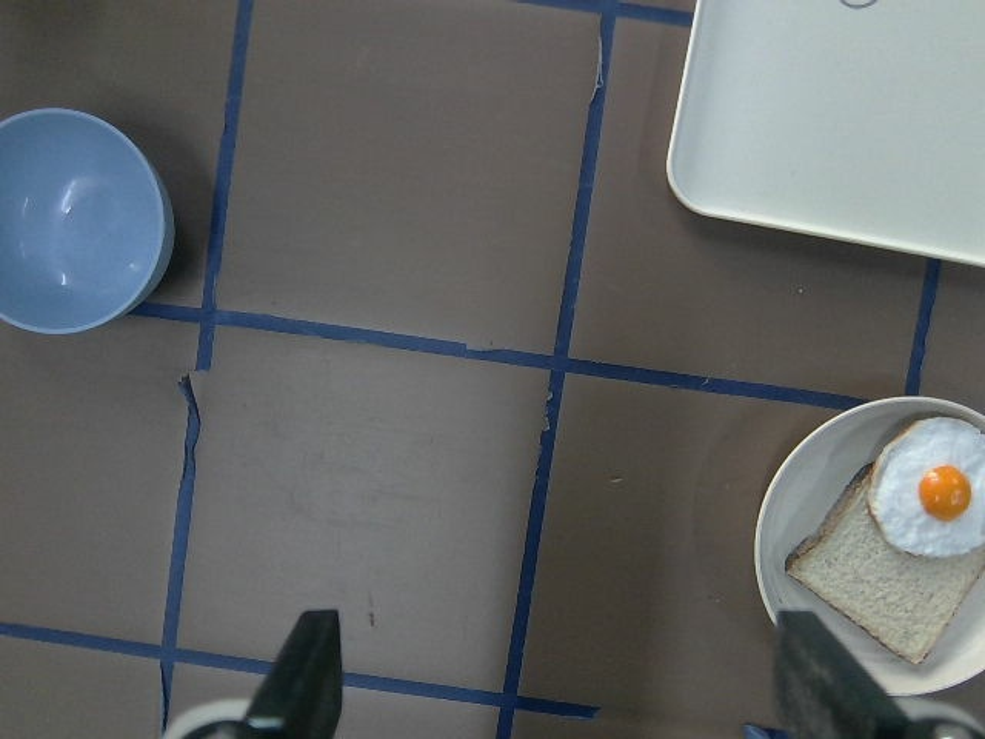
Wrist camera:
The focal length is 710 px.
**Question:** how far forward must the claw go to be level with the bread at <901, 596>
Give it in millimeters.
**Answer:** approximately 305 mm

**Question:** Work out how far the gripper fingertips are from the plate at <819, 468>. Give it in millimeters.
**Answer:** approximately 381 mm

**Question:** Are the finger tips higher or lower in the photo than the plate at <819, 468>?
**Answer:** lower

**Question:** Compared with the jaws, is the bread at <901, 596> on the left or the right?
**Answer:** right

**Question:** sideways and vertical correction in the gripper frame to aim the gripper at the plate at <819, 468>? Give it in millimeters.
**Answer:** 203 mm right, 44 mm down

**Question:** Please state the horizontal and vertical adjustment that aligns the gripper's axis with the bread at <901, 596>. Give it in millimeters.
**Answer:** 255 mm right, 127 mm down

